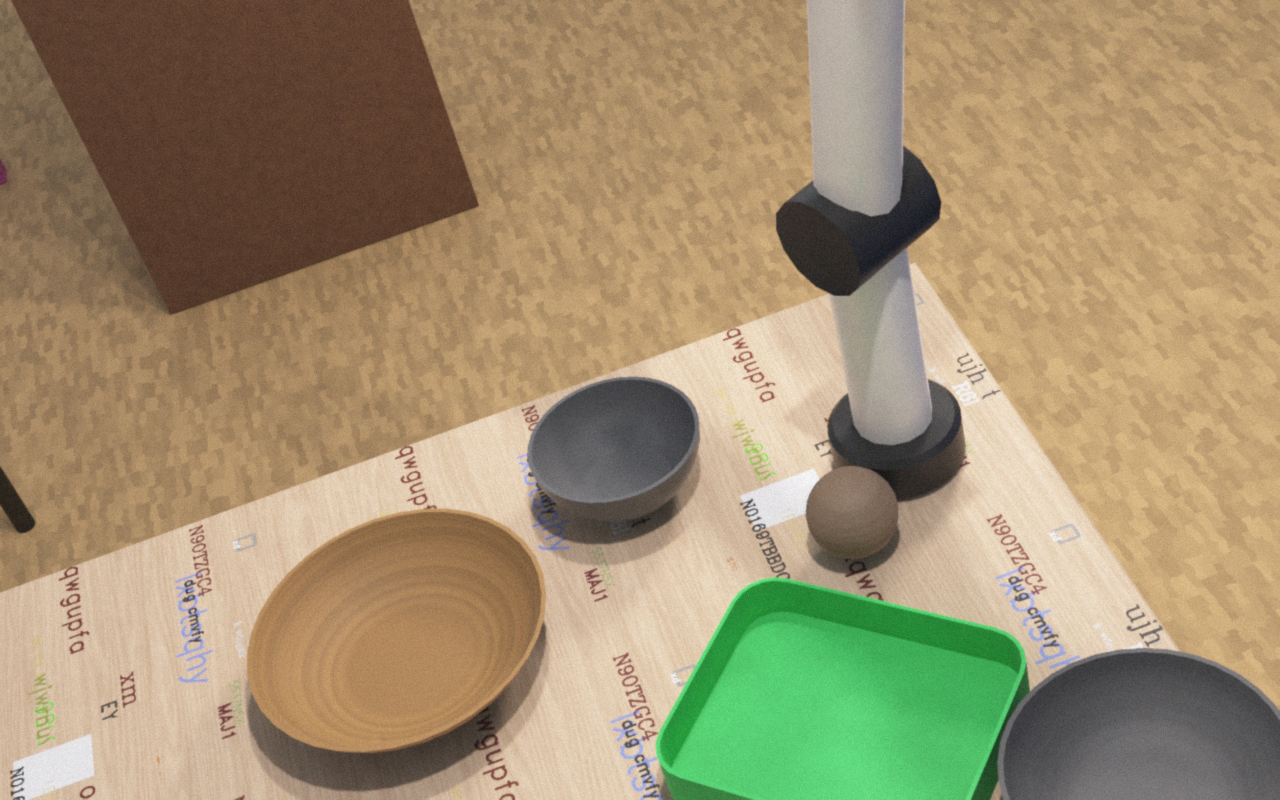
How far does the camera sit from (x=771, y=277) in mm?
2662

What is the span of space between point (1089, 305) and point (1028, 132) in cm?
39.7

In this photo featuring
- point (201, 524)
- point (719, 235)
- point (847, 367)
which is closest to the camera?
point (847, 367)

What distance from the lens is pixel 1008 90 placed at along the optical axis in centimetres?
285.9

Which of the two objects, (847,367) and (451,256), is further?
(451,256)

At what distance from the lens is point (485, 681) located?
1157 millimetres

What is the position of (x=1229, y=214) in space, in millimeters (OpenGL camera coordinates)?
(794, 250, -2551)

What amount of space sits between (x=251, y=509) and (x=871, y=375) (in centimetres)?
45.8

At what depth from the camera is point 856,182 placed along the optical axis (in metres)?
1.043

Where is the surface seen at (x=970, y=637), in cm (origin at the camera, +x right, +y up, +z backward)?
(18.9, -13.6, -108.6)

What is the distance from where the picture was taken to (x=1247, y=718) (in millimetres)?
1006

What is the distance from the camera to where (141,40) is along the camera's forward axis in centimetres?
261.0

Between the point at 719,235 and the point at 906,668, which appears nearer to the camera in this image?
the point at 906,668

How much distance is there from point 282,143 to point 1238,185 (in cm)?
135.5

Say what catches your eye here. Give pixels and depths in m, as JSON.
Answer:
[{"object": "tray", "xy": [841, 702], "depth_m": 1.094}, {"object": "bowl", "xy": [396, 631], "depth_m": 1.207}]

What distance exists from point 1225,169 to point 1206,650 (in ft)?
2.764

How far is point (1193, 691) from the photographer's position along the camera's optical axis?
1.028 m

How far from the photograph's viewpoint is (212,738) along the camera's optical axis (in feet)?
3.875
